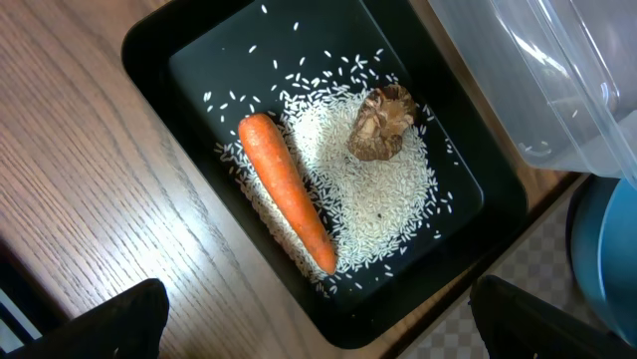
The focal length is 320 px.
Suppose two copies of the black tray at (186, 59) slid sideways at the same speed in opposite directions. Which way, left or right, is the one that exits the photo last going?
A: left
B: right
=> B
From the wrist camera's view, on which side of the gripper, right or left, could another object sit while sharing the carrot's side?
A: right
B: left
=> B
